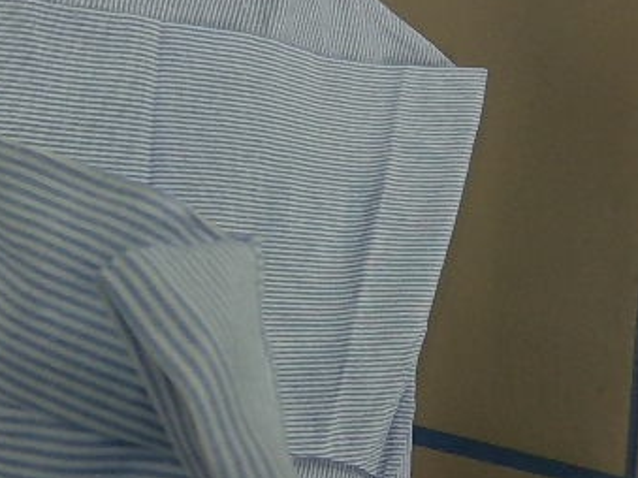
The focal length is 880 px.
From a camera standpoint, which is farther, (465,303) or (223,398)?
(465,303)

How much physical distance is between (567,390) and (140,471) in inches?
14.90

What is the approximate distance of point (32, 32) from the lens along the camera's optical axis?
0.352 meters

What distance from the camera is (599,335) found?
1.845ft

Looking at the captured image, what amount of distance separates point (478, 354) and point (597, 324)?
0.105 metres

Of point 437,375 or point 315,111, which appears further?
point 437,375

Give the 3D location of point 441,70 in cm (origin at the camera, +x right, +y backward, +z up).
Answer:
(6.7, -48.8, 9.3)

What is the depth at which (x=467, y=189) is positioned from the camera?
0.506m

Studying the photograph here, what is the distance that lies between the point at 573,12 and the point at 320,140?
234mm

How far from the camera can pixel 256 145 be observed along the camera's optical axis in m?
0.414

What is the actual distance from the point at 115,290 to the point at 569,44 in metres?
0.457

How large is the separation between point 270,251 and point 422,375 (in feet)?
0.382

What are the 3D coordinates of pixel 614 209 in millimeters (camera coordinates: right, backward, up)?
(187, -585, 19)

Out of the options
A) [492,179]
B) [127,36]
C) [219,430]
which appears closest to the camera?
[219,430]

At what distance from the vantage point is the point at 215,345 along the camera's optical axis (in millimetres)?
186

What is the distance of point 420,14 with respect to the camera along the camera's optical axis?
49.8 cm

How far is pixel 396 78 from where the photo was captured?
476 millimetres

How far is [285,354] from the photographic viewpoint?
0.415 m

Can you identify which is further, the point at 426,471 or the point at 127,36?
the point at 426,471

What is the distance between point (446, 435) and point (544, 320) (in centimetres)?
10.2

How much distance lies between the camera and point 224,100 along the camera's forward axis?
0.406 meters

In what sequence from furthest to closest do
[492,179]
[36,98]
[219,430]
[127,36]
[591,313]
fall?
[591,313] → [492,179] → [127,36] → [36,98] → [219,430]

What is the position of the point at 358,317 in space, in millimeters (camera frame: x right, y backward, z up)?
(19, -437, -38)
